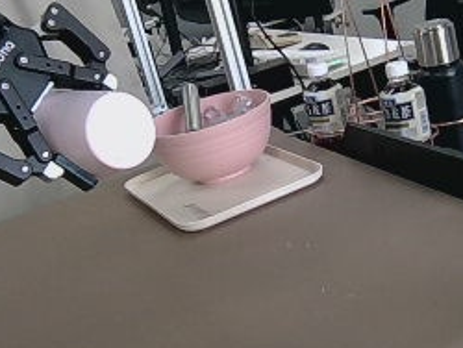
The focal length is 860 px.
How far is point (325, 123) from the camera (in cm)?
131.2
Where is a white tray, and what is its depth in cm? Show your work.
Pixel: (189, 206)
Opposite edges: (147, 205), (322, 171)
Apparent size = √((322 − 147)² + (205 − 171)²) = 178 px
True size ≈ 26.3 cm
Distance = focal length × true size ÷ apparent size = 860 × 26.3 ÷ 178 = 127.1 cm
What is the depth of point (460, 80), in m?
1.209
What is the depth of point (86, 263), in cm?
109.7
